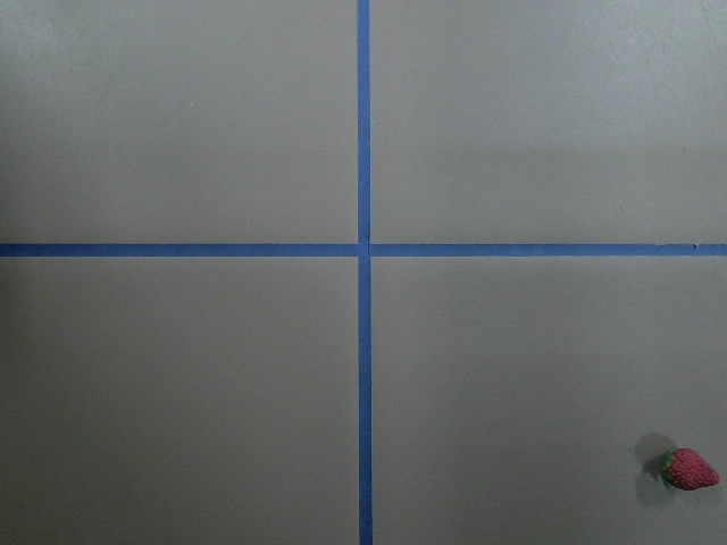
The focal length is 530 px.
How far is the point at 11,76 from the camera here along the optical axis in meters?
0.407

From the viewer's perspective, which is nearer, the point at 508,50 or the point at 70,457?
the point at 70,457

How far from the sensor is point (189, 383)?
1.321 feet

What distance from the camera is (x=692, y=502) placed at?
1.358 feet

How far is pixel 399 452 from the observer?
407 millimetres

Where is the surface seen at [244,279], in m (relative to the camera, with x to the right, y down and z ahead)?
(-0.092, 0.003, 0.408)

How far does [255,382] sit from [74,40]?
0.301 meters

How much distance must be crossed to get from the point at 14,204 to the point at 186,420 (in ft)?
0.693

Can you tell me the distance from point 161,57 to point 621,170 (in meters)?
0.375

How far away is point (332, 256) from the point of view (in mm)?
411

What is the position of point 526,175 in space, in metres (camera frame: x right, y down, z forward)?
(0.129, -0.080, 0.420)

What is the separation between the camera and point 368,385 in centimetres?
40.8

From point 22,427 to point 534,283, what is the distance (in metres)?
0.407

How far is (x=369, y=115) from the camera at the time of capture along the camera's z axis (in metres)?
0.417

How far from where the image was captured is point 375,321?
410 mm

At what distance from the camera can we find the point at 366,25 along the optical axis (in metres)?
0.419

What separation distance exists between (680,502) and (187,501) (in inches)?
15.07

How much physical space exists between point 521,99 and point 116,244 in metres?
0.337

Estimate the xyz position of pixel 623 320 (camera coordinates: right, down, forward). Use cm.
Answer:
(20.5, 3.6, 41.9)
